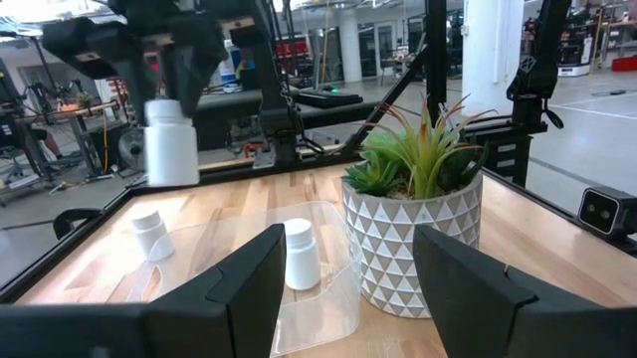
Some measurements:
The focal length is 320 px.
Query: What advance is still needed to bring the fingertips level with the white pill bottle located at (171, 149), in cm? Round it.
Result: 16
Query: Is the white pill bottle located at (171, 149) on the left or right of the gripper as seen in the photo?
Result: left
